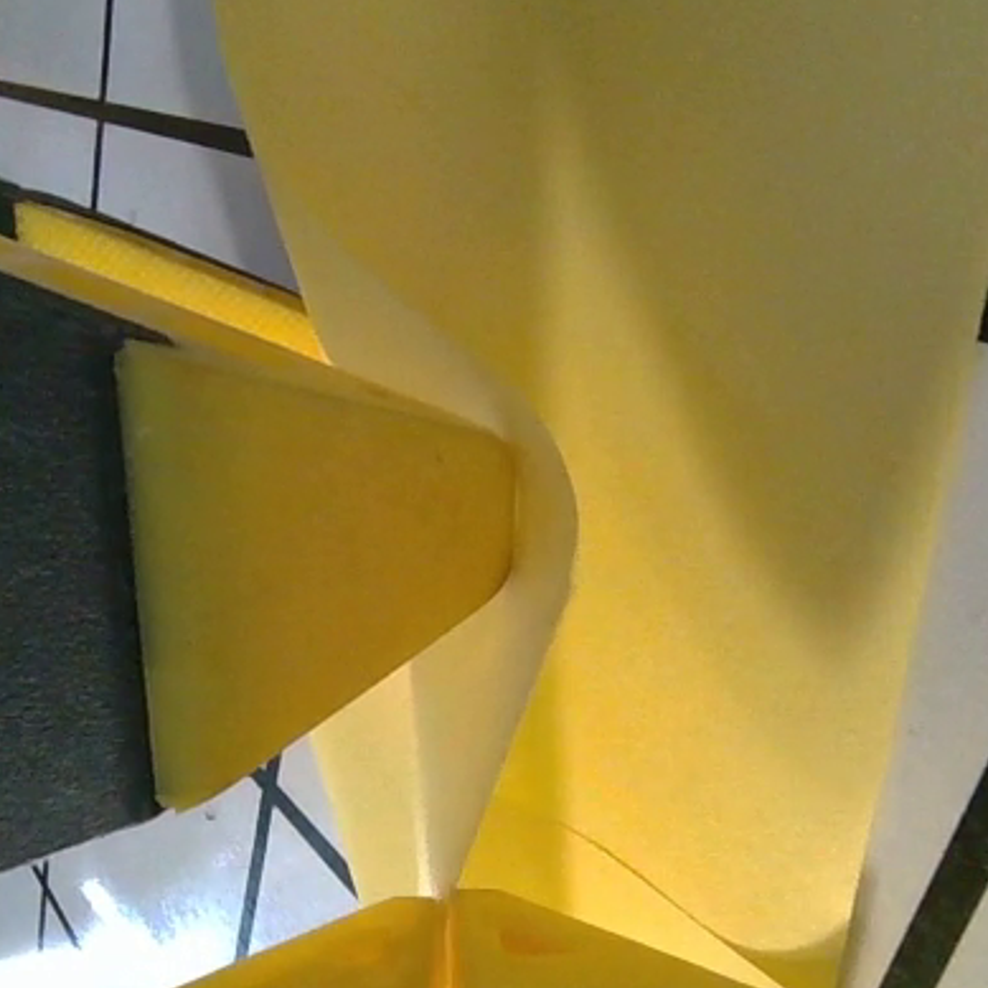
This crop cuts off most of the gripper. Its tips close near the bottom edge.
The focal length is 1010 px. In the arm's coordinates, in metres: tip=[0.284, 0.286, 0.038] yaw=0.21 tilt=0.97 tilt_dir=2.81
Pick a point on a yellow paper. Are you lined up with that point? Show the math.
Yellow paper: pixel (664, 201)
Spot straight below the gripper: (632, 880)
Error right in the image ~ 0.009 m
Error up in the image ~ 0.071 m
Image right, in the arm's axes = (cos(yaw), sin(yaw)) = (cos(0.21), sin(0.21)) = (0.978, 0.208)
Image up, in the arm's axes = (-sin(yaw), cos(yaw)) = (-0.208, 0.978)
Move = error right * image right + error up * image up = 0.009 * (0.978, 0.208) + 0.071 * (-0.208, 0.978) = (-0.006, 0.071) m
Target = tip + move = (0.284, 0.286) + (-0.006, 0.071) = (0.278, 0.357) m
Distance to move = sqrt((-0.006)**2 + 0.071**2) = 0.071 m
Lined up (within 0.02 m)? 0.071 >= 0.02, so no
